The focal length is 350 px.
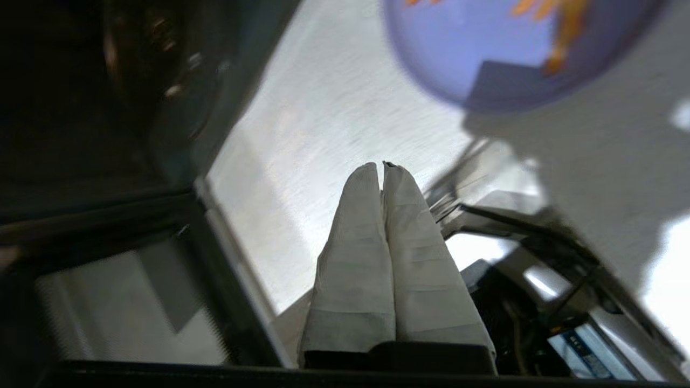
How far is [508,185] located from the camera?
10.99 inches

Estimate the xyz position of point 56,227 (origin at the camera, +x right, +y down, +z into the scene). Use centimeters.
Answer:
(-31.7, 3.4, 37.9)

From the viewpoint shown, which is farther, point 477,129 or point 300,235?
point 300,235

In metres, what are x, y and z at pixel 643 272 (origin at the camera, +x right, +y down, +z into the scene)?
(0.212, 0.054, 0.242)

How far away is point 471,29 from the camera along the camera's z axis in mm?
265

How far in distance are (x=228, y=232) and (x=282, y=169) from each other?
0.520 ft

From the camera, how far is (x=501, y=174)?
11.00 inches

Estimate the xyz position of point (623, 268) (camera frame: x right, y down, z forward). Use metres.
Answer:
(0.203, 0.052, 0.248)

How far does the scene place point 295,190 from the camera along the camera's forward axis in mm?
408

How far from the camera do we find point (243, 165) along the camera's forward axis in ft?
1.481

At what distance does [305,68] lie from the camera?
1.166 ft

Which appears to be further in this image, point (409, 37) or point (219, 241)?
point (219, 241)

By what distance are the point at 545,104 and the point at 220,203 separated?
0.417m

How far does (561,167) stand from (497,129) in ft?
0.181

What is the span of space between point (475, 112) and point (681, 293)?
187 mm

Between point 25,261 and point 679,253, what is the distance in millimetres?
599

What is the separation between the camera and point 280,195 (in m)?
0.425

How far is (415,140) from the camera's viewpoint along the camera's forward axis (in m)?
0.307

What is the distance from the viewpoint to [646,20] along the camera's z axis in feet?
0.716

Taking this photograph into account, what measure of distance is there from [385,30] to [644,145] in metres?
0.208

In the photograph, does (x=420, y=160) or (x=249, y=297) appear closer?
(x=420, y=160)
